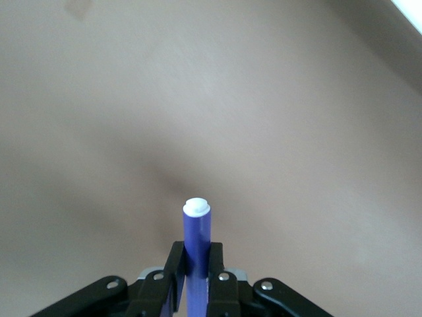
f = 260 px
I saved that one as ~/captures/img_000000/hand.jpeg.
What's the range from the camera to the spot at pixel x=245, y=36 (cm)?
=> ~33.0 centimeters
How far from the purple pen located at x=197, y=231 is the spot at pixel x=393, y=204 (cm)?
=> ~38.6 centimeters
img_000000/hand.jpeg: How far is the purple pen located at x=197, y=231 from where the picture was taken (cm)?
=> ~14.6 centimeters
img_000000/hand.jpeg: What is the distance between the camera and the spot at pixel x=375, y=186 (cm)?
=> ~38.7 centimeters
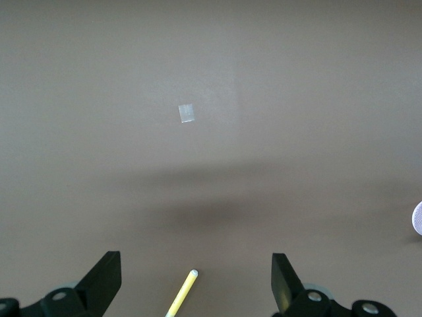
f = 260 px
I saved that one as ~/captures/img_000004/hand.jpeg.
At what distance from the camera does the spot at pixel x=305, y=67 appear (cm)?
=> ~44.9 centimeters
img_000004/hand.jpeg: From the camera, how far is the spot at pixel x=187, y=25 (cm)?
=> ~43.2 centimeters
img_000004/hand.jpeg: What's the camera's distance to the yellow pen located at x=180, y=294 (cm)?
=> ~48.5 centimeters
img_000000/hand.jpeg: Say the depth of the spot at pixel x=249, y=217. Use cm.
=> ~37.8 centimeters
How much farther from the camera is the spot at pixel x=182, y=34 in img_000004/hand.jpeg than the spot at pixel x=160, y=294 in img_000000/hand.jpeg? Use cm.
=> 33.1 centimeters
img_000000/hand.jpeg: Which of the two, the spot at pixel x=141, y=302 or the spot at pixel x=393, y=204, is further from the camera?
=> the spot at pixel x=393, y=204
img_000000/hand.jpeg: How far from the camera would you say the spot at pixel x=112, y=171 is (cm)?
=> ~34.7 centimeters
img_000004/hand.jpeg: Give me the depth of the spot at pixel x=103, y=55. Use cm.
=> ~43.4 centimeters
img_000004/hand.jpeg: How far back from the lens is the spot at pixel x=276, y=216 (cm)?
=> ~48.3 centimeters
